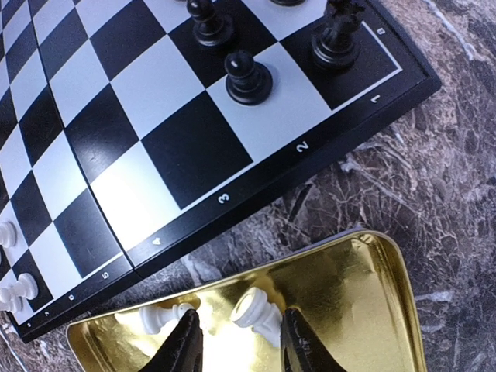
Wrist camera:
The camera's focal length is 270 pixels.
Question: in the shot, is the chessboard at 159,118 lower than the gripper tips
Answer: No.

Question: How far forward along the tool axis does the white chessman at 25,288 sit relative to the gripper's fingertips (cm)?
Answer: Around 0.9 cm to go.

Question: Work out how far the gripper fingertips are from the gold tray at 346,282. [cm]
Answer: 4.5 cm in a straight line.

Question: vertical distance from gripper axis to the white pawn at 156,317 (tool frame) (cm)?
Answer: Looks like 1.0 cm down.

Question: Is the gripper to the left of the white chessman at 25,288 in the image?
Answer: No.

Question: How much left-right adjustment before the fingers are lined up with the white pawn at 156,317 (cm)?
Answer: It's 3.8 cm to the left.

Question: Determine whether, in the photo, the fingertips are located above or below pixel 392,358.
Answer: The fingertips appear above pixel 392,358 in the photo.

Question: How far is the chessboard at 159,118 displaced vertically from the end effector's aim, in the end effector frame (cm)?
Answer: Looks like 7.0 cm up.

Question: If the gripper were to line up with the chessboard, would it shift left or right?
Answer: That's left.

